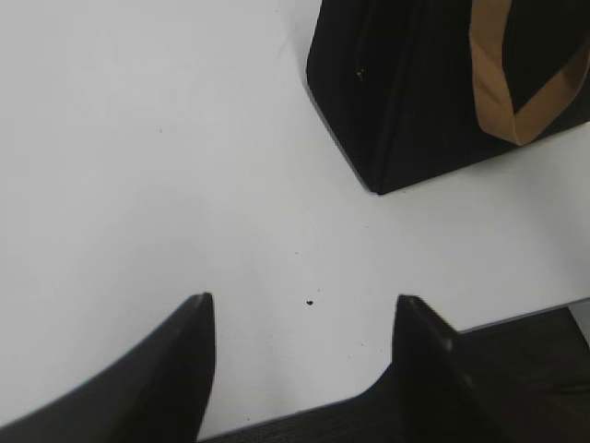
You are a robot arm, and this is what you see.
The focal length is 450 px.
<question>What's the offset between my fingertips and the tan handle, per axis of my own frame?</question>
<answer>Right by 0.177 m, then up by 0.002 m, then forward by 0.269 m.</answer>
